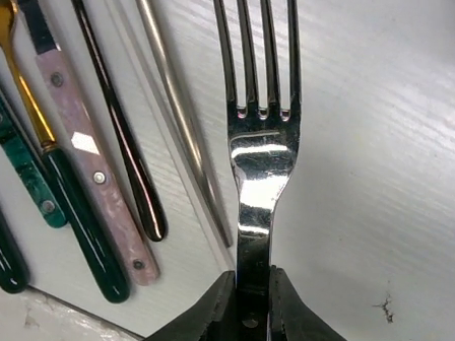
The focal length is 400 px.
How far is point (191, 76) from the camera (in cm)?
17.7
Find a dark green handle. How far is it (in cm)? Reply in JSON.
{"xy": [0, 251], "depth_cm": 19.8}
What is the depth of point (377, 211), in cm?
18.8
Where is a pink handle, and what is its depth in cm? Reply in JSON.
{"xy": [98, 175], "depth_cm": 18.6}
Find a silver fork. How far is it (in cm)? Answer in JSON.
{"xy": [262, 134], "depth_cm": 12.9}
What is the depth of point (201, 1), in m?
0.17
